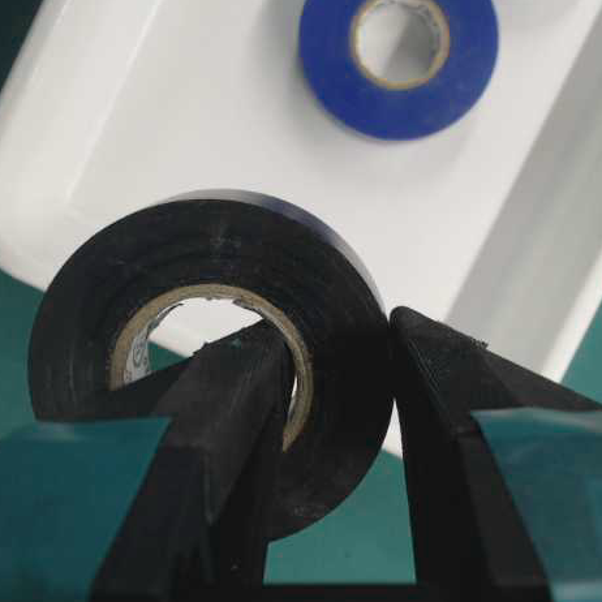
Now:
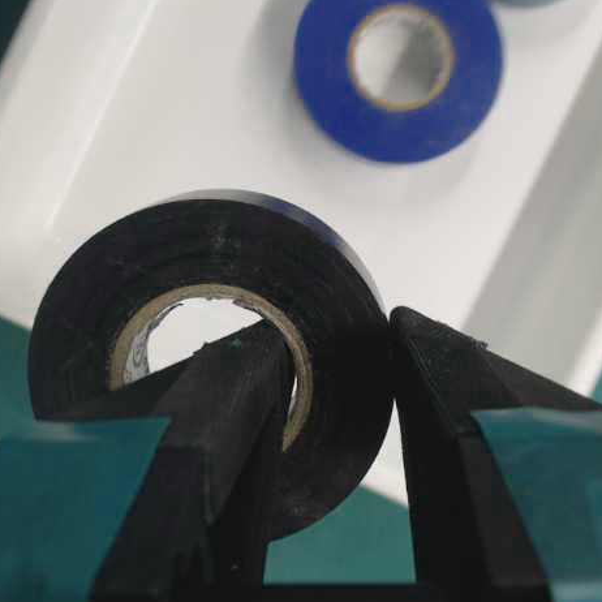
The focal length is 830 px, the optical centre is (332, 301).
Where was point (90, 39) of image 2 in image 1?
[105, 21]
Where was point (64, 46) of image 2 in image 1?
[81, 27]
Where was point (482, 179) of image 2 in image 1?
[477, 155]
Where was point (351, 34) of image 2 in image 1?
[353, 16]
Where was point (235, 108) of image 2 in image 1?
[242, 87]
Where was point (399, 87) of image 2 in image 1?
[398, 67]
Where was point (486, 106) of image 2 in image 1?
[481, 85]
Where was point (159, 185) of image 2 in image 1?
[170, 160]
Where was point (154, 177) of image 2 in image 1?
[165, 153]
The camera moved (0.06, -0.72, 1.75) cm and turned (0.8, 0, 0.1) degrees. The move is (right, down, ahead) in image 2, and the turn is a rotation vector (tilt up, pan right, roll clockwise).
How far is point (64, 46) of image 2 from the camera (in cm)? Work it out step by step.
In image 1: (81, 27)
Lens distortion: small
Corrected for the turn = (81, 27) rotated by (-0.8, 0, -0.1) degrees = (82, 40)
Parallax in x = 82 − 64 = 18 px
Pixels from centre = 82 − 332 = -250 px
Depth = (focal length × move right − pixels from centre × move ahead) / parallax = (830 × 0.06 − (-250) × 1.75) / 18 = (49.8 − (-437.5)) / 18 = 487.3 / 18 = 27.1 cm
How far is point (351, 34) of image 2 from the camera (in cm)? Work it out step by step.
In image 1: (353, 16)
Lens distortion: small
Corrected for the turn = (353, 16) rotated by (-0.8, 0, -0.1) degrees = (352, 29)
Parallax in y = 29 − 34 = -5 px, too small to triangulate
Depth ≈ 29.5 cm
